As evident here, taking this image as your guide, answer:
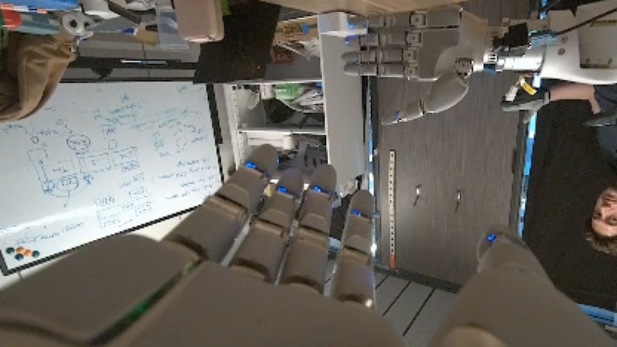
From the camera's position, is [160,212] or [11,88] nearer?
[11,88]

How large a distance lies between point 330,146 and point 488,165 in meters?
1.028

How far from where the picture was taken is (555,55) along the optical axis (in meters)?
0.324

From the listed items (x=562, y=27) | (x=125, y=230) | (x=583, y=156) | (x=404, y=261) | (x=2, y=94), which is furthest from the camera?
(x=404, y=261)

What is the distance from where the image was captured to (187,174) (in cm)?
221.8

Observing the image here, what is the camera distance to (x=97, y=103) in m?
1.876

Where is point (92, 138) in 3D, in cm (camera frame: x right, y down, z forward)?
(-104.6, -14.6, 187.9)

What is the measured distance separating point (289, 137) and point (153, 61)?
863 mm

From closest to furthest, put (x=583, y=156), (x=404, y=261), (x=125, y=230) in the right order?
(x=583, y=156), (x=125, y=230), (x=404, y=261)

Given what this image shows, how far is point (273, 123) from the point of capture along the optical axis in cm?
254.8

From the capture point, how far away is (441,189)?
2184 millimetres

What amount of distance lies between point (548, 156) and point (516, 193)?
0.273 meters

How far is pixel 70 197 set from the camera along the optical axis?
1.855 m

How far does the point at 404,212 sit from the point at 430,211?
20.6 centimetres

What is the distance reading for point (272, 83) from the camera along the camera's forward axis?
2276 millimetres

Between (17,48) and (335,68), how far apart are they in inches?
52.79

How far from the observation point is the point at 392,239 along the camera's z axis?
2.504m

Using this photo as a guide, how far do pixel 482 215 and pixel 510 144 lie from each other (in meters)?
0.477

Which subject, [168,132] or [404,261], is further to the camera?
[404,261]

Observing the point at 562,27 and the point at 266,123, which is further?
the point at 266,123

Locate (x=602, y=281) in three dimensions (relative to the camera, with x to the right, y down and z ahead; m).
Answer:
(1.808, 0.606, 1.700)

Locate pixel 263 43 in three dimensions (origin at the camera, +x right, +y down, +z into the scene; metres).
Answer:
(-0.099, -0.283, 0.850)

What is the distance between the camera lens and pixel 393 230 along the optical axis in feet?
8.124
